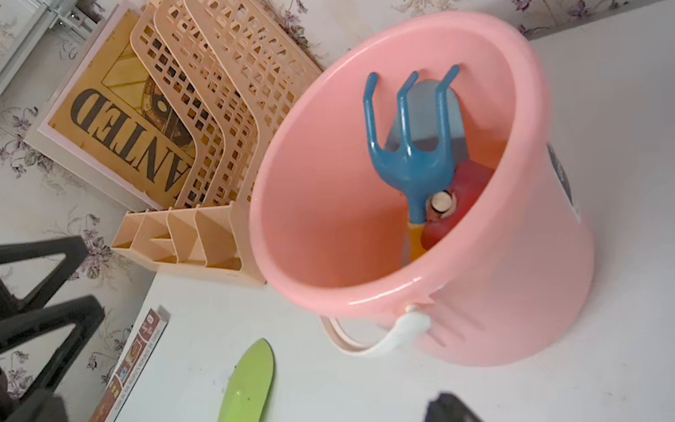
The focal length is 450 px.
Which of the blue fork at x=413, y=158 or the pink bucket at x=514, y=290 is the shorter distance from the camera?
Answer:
The pink bucket.
